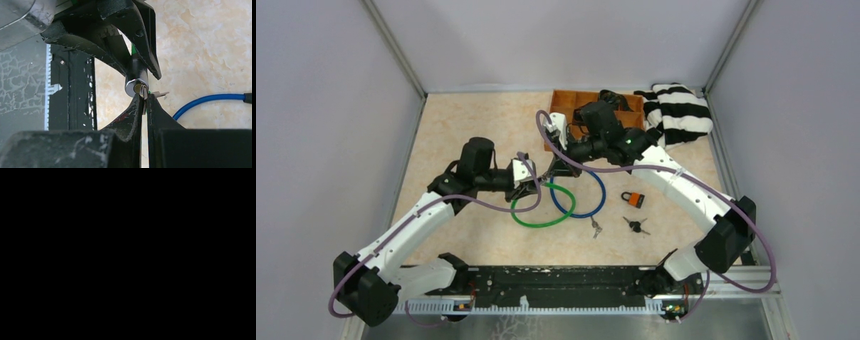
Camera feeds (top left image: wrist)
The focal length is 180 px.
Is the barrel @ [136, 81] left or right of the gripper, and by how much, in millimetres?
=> left 10 mm
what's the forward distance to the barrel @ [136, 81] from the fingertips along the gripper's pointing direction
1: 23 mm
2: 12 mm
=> 2
